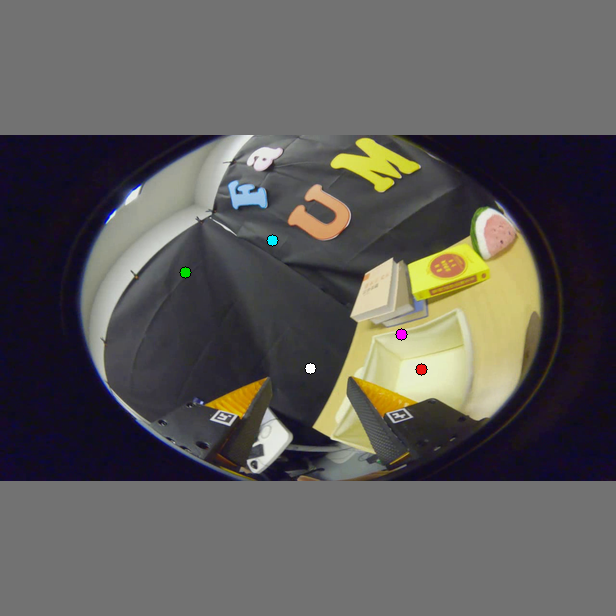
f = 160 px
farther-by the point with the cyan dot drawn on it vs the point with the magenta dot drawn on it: 67.5 centimeters
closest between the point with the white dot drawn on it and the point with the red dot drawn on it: the point with the red dot drawn on it
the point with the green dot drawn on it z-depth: 79.4 centimeters
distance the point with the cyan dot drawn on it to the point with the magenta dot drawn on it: 99.0 centimeters
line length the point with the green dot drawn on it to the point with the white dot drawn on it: 114.9 centimeters
